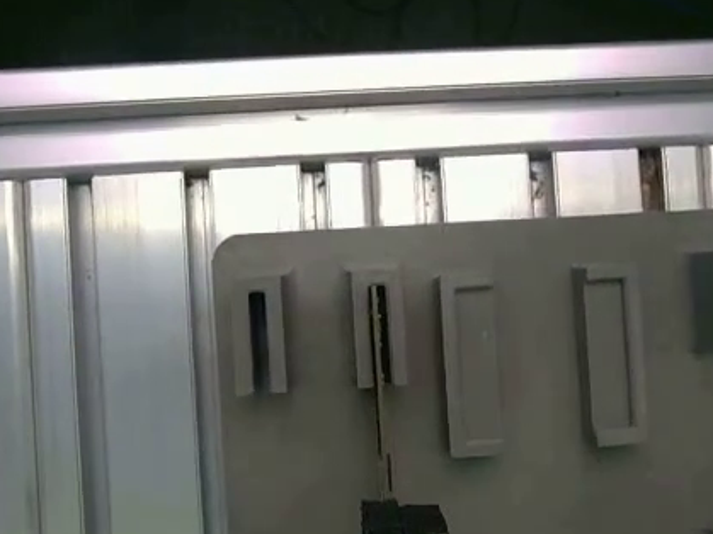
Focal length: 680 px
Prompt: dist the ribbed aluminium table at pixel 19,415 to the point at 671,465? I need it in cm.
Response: 22.2 centimeters

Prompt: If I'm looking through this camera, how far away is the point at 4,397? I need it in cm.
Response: 22.7 centimeters

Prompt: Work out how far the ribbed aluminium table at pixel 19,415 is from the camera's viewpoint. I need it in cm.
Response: 22.7 centimeters

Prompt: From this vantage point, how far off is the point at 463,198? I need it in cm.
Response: 23.5 centimeters

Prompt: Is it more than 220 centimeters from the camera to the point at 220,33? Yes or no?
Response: no

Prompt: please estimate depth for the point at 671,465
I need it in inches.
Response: 9.0 inches

